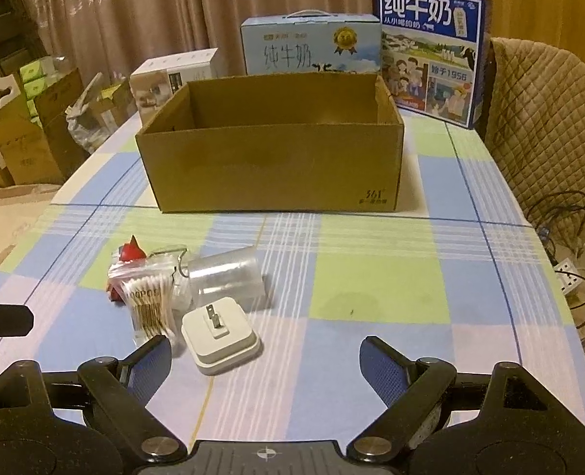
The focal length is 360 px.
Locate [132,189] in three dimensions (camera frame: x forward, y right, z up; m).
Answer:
(0.559, -0.263, 0.082)

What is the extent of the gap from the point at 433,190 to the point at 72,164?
4.246ft

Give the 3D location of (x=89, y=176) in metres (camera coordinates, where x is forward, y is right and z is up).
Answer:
(0.610, -0.383, 0.122)

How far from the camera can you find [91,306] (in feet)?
1.225

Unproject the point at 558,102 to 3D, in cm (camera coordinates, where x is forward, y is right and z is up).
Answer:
(65.4, 64.2, 32.9)

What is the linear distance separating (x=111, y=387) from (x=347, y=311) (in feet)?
0.995

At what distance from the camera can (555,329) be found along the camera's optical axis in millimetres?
312

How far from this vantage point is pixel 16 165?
110.4 cm

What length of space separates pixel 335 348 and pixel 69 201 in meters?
0.514

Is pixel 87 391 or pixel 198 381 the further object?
pixel 198 381

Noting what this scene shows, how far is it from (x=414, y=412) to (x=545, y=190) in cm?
97.4

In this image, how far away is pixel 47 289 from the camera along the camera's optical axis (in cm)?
39.6

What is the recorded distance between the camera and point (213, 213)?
49.6 cm

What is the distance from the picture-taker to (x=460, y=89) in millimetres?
622

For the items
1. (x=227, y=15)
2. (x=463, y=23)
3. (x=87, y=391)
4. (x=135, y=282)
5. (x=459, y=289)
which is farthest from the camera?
(x=227, y=15)

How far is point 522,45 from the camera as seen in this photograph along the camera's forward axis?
60.8 cm

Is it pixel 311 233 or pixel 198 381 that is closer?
pixel 198 381

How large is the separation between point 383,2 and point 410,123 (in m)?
0.260

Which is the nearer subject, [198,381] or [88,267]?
[198,381]

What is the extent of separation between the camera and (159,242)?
45.7 cm

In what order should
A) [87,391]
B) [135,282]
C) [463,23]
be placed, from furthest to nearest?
[463,23]
[135,282]
[87,391]

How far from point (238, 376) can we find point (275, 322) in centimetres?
6.8

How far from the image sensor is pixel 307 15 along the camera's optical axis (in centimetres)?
65.0
